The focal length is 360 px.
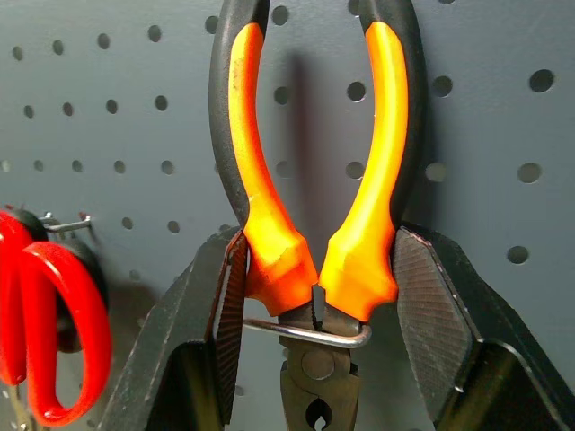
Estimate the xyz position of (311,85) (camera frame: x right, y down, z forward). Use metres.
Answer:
(0.009, -0.043, 0.117)

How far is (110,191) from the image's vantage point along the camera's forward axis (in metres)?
0.15

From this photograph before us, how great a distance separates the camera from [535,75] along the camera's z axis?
0.10 m

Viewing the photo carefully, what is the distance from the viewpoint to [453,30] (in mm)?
98

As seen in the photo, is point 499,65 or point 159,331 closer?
point 159,331

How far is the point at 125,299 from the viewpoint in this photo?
6.51 inches

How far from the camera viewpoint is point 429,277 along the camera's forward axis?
0.237 ft

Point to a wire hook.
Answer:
(310, 334)

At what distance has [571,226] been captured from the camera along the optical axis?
0.10 meters

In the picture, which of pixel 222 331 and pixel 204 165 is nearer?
pixel 222 331

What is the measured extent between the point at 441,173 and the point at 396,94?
3.8 centimetres

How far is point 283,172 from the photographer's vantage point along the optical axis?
128 mm

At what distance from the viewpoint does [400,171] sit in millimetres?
84

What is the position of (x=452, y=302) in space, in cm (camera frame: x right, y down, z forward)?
(3.1, 1.6, 6.5)

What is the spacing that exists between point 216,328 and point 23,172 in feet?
0.53

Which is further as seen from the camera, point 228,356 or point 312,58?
point 312,58

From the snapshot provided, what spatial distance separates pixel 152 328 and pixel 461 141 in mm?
98

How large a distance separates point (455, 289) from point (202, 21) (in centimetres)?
11.6
